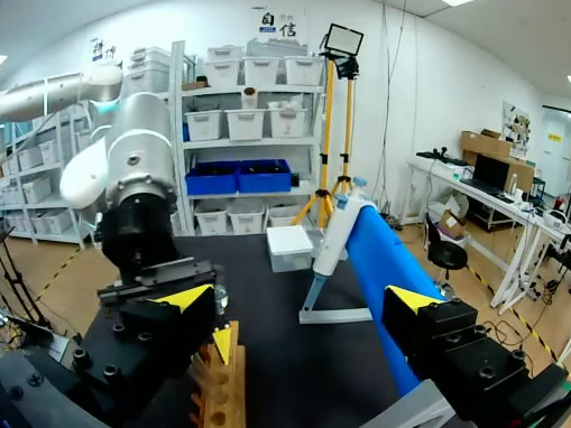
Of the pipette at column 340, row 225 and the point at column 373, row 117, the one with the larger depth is the point at column 373, row 117.
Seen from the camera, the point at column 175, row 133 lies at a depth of 1642 mm.
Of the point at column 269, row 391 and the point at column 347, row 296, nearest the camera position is the point at column 269, row 391.
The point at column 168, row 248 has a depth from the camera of 200 mm.
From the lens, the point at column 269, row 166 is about 2191 mm away.
